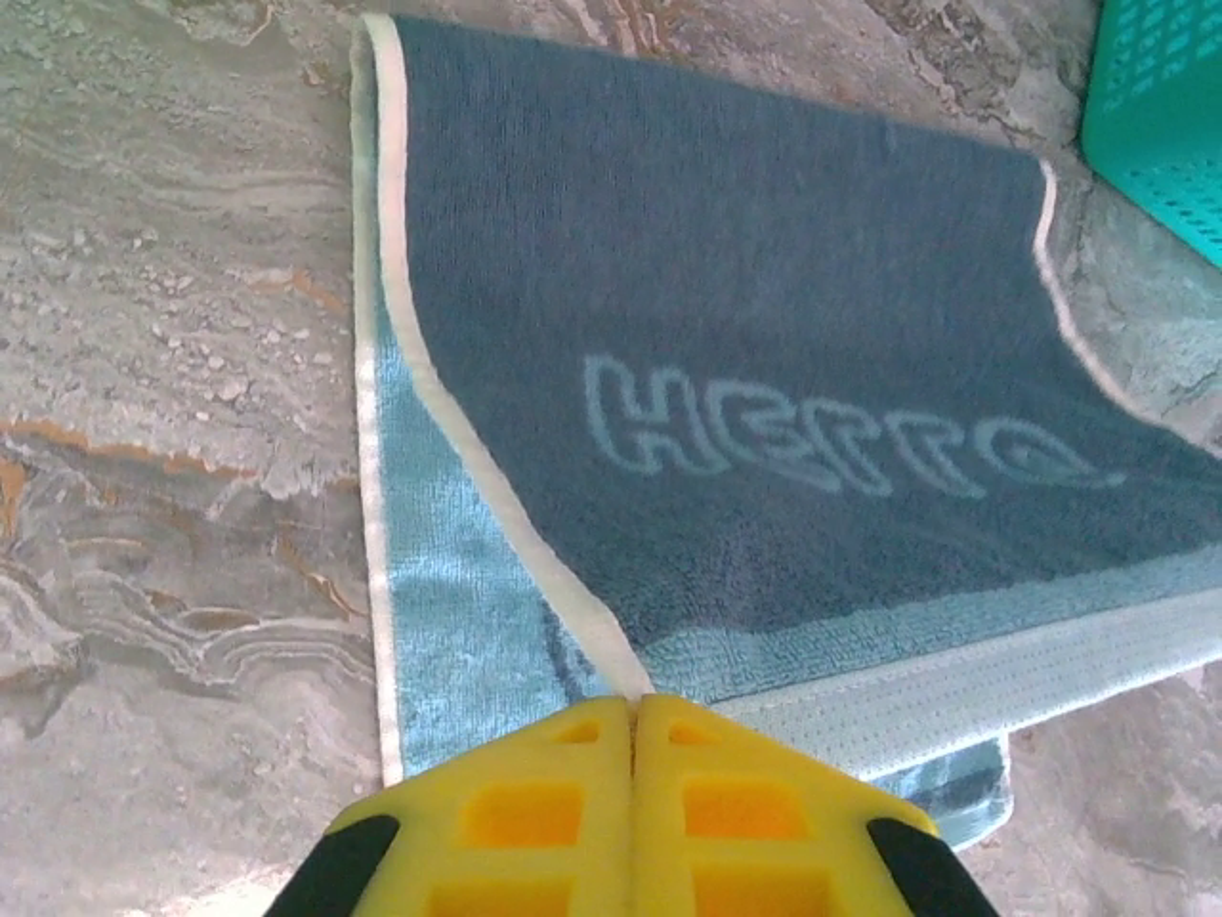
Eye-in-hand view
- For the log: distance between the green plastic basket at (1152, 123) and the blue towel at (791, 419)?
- 0.226 m
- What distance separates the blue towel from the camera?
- 0.223 m
